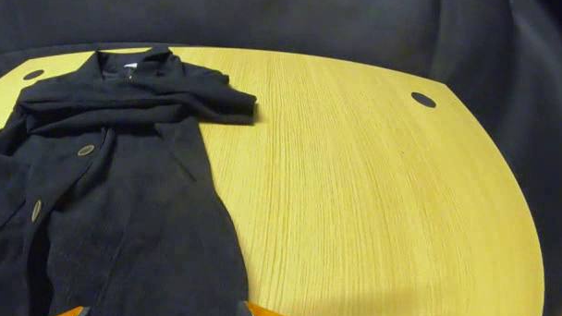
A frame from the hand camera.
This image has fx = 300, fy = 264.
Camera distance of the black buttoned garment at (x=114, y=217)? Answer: 22.1 cm
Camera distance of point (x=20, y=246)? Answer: 17.0 cm
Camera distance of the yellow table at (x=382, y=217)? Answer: 28.8 cm
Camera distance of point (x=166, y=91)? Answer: 36.7 cm
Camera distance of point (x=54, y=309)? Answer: 14.2 cm
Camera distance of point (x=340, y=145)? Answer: 37.7 cm
